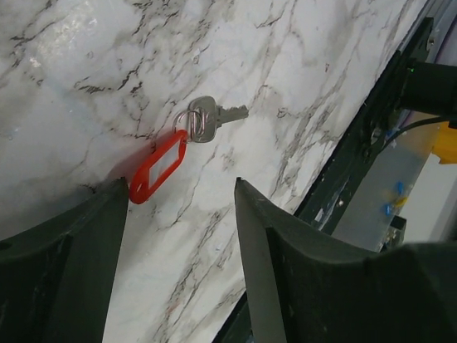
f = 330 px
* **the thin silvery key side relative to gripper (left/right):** right
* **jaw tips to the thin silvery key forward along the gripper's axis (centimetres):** 5
